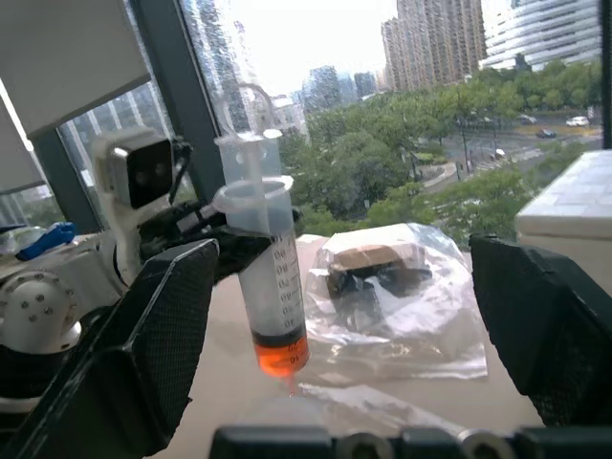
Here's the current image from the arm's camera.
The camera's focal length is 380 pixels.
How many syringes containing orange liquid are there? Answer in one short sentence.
There is one syringe containing orange liquid.
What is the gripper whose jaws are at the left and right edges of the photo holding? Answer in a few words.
Nothing, its jaws are open.
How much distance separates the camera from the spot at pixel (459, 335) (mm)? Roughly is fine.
405 millimeters
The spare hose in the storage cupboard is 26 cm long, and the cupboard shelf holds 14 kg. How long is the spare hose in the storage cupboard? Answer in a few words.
26 cm
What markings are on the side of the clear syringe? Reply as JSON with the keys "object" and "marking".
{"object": "syringe", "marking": "dark graduation lines and numbers"}
